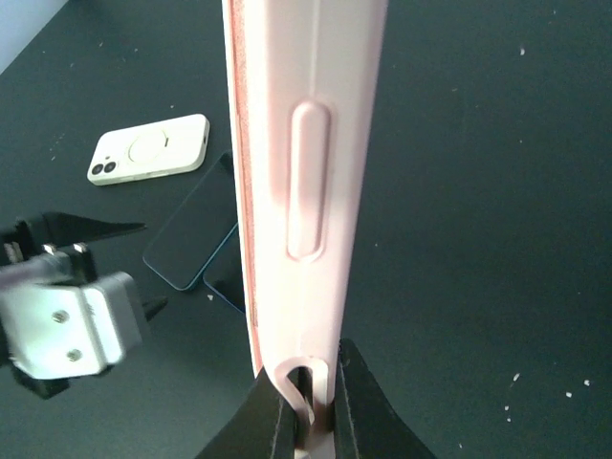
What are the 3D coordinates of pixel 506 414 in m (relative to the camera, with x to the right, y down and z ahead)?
(0.131, 0.118, 0.238)

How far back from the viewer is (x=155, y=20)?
579mm

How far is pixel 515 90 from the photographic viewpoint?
34.5 cm

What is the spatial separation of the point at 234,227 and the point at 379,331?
164 millimetres

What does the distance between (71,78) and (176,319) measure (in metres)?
0.463

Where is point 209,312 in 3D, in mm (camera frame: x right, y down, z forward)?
(-81, 72, 329)

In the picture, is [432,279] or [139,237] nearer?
[432,279]

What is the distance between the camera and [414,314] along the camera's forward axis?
28.2 centimetres

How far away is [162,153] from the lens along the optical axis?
1.384 feet

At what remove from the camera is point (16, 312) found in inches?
6.94

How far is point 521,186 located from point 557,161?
0.124 ft

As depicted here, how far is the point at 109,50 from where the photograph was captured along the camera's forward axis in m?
0.579

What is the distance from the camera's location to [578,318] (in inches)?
9.88

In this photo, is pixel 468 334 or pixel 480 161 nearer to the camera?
pixel 468 334

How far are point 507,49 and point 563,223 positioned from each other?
0.197 m

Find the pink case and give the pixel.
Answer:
[306, 163]

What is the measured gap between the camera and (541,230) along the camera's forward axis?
0.283 m

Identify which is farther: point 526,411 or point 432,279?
point 432,279
